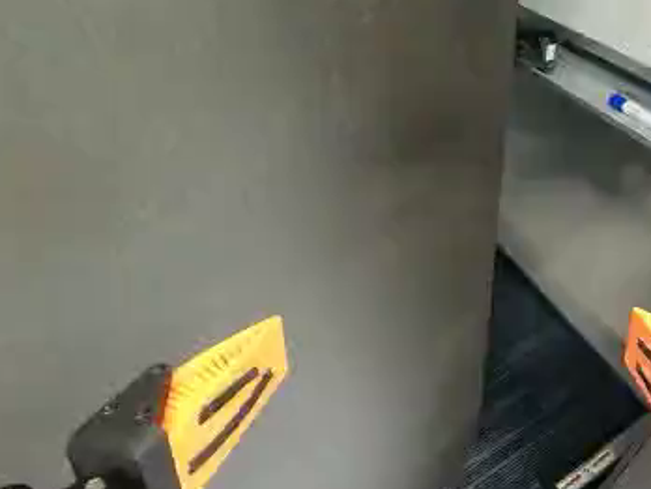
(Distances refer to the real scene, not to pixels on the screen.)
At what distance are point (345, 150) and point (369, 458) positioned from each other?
0.392 m

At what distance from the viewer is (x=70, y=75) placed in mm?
172

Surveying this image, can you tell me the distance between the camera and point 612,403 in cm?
91.3

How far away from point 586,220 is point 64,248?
908 millimetres

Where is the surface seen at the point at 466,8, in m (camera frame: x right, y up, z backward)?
(0.089, 0.154, -0.270)

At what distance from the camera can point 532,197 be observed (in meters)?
0.996

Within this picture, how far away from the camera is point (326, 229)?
29.0 cm

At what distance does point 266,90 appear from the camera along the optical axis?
0.715 feet

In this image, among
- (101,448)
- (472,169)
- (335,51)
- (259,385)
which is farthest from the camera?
(472,169)

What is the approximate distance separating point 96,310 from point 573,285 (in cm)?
101.6

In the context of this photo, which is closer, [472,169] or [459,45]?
[459,45]

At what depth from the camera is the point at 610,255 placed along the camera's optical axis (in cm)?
81.6

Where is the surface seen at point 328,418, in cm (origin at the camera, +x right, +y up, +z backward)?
(0.5, -15.2, -41.2)

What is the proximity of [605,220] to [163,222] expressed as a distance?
2.775 ft

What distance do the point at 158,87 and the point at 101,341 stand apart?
0.378 ft

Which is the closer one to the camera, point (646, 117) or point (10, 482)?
point (10, 482)

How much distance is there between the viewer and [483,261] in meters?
0.482

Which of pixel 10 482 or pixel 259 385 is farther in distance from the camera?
pixel 10 482

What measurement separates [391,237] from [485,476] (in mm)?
786

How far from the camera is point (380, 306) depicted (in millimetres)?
379

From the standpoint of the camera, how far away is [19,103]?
16.9 centimetres

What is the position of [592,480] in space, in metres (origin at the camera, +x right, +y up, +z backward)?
(0.491, -0.450, -0.758)

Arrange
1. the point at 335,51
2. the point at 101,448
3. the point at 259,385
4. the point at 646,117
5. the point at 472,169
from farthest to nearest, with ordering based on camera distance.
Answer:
1. the point at 646,117
2. the point at 472,169
3. the point at 335,51
4. the point at 259,385
5. the point at 101,448
